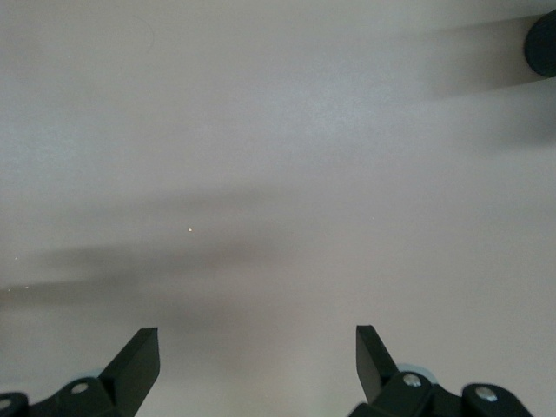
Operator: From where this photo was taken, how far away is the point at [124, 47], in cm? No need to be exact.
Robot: 52
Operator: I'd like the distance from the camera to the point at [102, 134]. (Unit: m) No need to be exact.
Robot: 0.54
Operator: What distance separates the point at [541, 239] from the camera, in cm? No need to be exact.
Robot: 57
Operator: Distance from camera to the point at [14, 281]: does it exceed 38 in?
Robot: Nope.
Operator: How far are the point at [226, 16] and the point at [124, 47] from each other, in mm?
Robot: 167
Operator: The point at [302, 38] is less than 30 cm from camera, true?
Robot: Nope.
